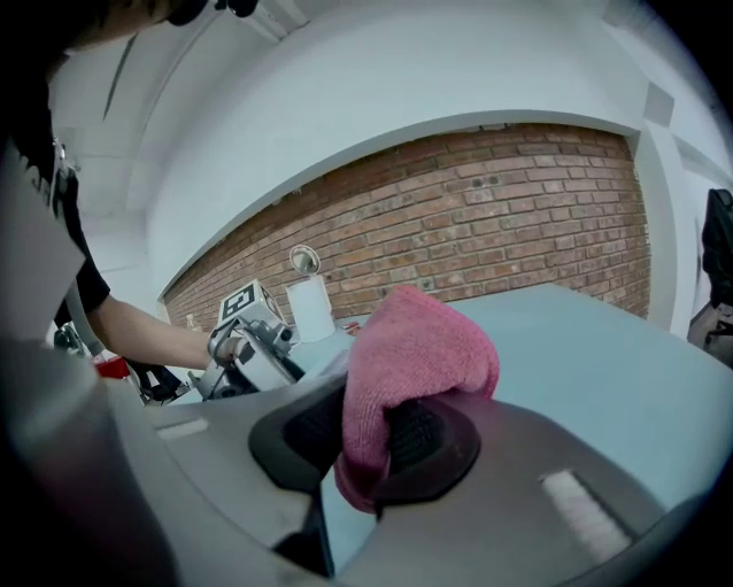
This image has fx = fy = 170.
Which of the surface at (216, 314) and the surface at (303, 326) is the camera farther from?
=> the surface at (216, 314)
Is the surface at (225, 350) farther from the camera than the surface at (427, 188)? Yes or no?
=> no
please estimate depth for the surface at (283, 285)
[cm] Roughly is fine.
=> 94 cm
What depth would a depth sensor at the camera report for the surface at (467, 271)? [cm] Roughly is fine.
=> 62 cm
Please report the distance between the lens and the surface at (231, 271). [cm] Roughly is fine.
=> 109 cm
how far between the surface at (231, 271) and the surface at (303, 326)
[cm] Roughly is fine.
=> 95 cm
